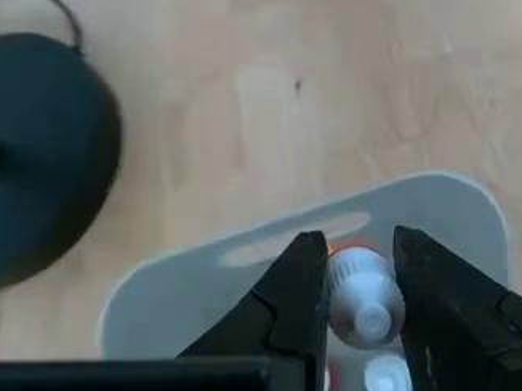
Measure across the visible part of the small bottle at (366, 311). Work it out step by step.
True size ≈ 1.8 cm
Edges: (365, 246), (368, 347)
Size in the image = sqrt((368 - 365)^2 + (347 - 246)^2) = 101 px
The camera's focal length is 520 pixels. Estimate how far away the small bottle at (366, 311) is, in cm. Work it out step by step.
Distance from the camera = focal length * true size / size in the image = 520 * 1.8 / 101 = 9.3 cm
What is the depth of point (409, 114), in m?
0.262
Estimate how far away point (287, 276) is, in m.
0.081
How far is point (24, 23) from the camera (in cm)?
34.6
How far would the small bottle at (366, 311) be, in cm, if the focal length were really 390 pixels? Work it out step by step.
Distance from the camera = focal length * true size / size in the image = 390 * 1.8 / 101 = 7.0 cm
